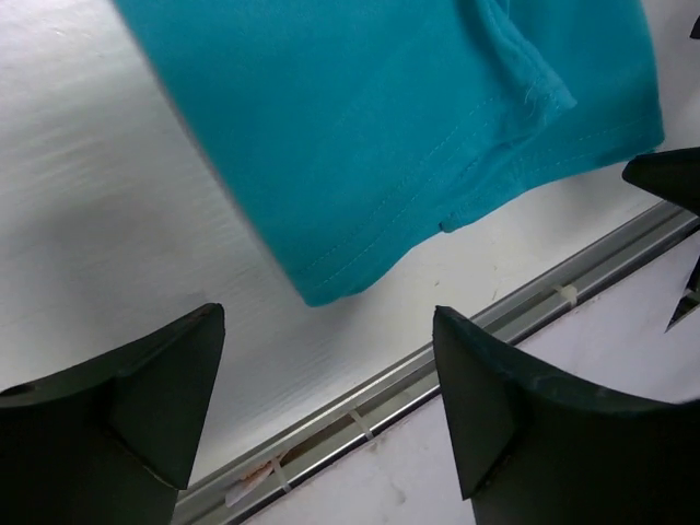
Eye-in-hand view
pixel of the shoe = Not in the image
pixel of the metal rail = (514, 312)
